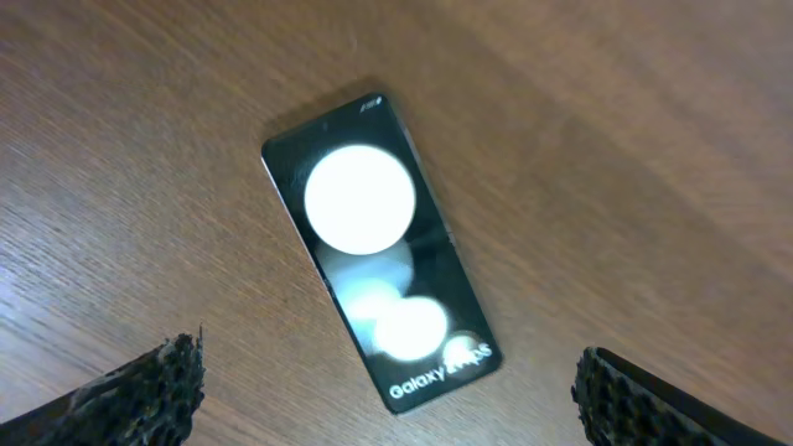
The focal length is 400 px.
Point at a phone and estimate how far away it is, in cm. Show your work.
Pixel: (342, 165)
Endpoints: (321, 116), (448, 390)
Size in the image = √((448 − 321)² + (390 − 116)²) = 302 px
Actual size ≈ 16.1 cm
Distance from the camera = focal length × actual size ÷ size in the image = 400 × 16.1 ÷ 302 = 21.3 cm
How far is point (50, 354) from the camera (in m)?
0.210
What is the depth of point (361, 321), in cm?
21.4
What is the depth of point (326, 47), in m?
0.207
